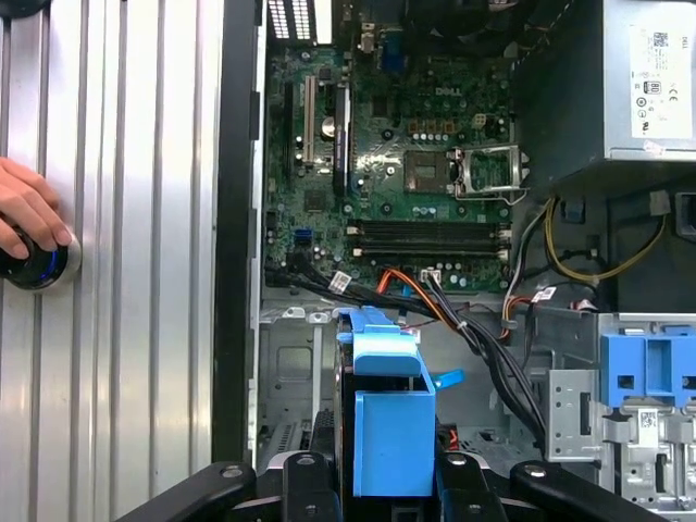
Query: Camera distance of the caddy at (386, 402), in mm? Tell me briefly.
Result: The estimated depth of the caddy at (386, 402) from the camera is 110 mm.
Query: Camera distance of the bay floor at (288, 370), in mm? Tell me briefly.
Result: The estimated depth of the bay floor at (288, 370) from the camera is 435 mm.
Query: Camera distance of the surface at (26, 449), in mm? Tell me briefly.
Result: The estimated depth of the surface at (26, 449) from the camera is 429 mm.
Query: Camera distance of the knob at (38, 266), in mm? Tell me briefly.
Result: The estimated depth of the knob at (38, 266) from the camera is 400 mm.
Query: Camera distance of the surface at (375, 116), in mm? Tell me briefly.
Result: The estimated depth of the surface at (375, 116) from the camera is 434 mm.
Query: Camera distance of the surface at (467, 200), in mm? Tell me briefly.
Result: The estimated depth of the surface at (467, 200) from the camera is 432 mm.
